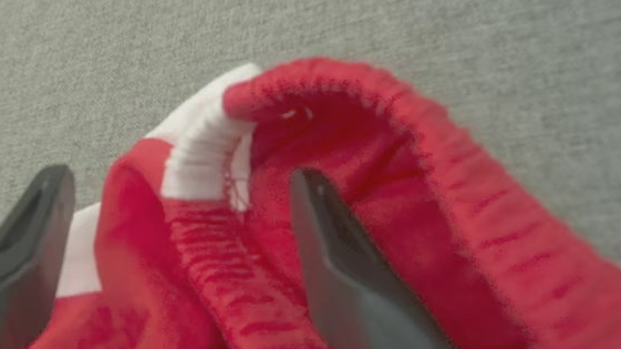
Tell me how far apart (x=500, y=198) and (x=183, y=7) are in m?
0.108

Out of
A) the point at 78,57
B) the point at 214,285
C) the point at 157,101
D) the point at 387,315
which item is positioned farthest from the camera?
the point at 78,57

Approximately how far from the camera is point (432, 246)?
0.102 metres

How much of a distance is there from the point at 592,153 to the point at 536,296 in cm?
3.2

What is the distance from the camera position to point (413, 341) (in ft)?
0.251

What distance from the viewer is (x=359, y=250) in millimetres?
90

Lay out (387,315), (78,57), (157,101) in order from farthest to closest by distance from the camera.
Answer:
(78,57)
(157,101)
(387,315)

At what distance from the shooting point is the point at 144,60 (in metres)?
0.153

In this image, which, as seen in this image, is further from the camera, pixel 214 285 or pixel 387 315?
pixel 214 285

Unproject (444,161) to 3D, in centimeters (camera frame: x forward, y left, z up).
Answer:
(9.4, -2.0, 0.2)

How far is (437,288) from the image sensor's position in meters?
0.099

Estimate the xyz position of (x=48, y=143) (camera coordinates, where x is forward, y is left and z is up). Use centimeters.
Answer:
(15.0, 7.7, 0.9)

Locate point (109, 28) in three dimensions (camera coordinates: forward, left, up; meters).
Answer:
(0.167, 0.064, 0.048)

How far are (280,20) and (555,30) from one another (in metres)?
0.060

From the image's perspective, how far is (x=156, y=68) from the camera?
0.489 ft

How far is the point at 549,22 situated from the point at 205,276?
83 mm

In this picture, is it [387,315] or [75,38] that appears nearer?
[387,315]

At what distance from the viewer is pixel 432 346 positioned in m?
0.076

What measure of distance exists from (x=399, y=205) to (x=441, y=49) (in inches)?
1.50

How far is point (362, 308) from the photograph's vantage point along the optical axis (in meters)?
0.081

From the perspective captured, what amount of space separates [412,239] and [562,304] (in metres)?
0.025

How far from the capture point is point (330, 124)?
11.3cm

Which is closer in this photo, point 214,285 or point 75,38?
point 214,285
